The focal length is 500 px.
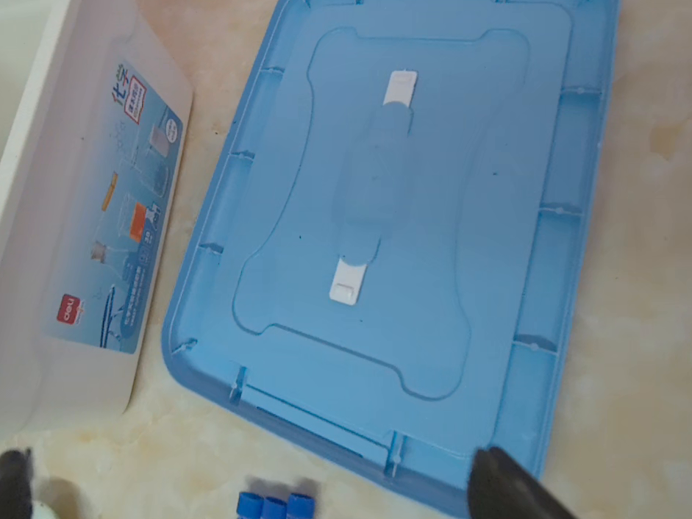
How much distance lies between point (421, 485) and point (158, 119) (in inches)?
11.28

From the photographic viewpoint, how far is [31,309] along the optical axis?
0.814 ft

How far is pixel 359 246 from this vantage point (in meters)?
0.340

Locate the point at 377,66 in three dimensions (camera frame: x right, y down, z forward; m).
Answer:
(0.022, -0.138, 0.374)

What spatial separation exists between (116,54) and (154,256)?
0.472 ft

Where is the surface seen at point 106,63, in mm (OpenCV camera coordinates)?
(-157, -120, 292)

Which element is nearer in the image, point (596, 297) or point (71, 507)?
point (596, 297)

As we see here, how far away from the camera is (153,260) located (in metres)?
0.366

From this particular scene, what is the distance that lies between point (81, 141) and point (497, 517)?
279 mm

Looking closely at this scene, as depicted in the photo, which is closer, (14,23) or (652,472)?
(652,472)

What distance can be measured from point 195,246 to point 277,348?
0.098 m

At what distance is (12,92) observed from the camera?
0.418 meters

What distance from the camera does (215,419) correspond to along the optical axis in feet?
1.123

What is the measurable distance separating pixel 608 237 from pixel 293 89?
231mm

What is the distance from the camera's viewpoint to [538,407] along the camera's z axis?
0.297 m

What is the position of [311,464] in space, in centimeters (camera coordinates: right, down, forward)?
(-2.5, 11.6, 32.2)

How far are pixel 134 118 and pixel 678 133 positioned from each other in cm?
33.7

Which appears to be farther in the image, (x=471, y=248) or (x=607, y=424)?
(x=471, y=248)

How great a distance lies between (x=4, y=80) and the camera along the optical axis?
1.334ft

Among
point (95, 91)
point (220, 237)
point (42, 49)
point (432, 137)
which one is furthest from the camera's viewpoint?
point (220, 237)

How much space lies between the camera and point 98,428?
0.362 metres

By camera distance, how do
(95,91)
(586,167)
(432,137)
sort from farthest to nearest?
(432,137) > (586,167) > (95,91)

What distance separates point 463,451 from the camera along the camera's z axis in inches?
11.77
